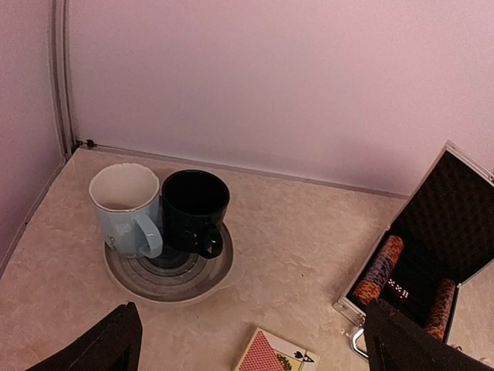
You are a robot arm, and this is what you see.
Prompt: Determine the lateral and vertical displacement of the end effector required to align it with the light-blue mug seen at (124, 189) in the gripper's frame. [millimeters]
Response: Go 155 millimeters to the left and 58 millimeters down.

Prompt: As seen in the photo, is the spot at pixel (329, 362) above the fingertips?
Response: No.

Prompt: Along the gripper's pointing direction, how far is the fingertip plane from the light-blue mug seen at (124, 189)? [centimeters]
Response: Looks like 22.4 centimeters.

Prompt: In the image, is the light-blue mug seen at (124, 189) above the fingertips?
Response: Yes.

